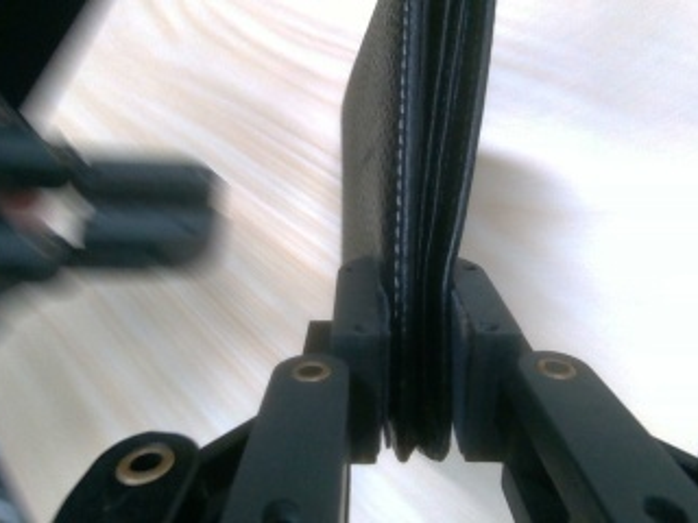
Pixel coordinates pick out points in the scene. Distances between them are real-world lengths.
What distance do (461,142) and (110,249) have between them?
0.350 ft

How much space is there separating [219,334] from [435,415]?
144mm

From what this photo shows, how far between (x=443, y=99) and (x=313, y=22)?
0.167 meters

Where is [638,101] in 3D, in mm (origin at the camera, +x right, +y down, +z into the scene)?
(93, -51, 148)

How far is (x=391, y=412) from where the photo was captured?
0.285 ft

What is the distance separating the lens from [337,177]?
0.647ft

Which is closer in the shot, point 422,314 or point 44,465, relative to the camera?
point 422,314

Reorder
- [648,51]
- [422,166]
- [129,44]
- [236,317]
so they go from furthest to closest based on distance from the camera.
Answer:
[129,44] → [236,317] → [648,51] → [422,166]

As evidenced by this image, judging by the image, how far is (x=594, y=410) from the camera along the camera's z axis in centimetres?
6.0

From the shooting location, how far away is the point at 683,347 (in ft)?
0.425

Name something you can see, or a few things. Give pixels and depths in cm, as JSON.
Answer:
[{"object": "wallet", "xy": [426, 164], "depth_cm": 8.2}]

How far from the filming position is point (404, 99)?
0.080 metres

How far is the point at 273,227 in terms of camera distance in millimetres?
208

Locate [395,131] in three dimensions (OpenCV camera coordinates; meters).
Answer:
(0.008, -0.023, 0.082)

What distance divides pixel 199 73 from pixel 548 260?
201 mm

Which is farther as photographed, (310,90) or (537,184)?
(310,90)

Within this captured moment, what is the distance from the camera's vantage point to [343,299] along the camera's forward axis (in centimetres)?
8.9

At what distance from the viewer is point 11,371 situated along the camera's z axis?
0.277m
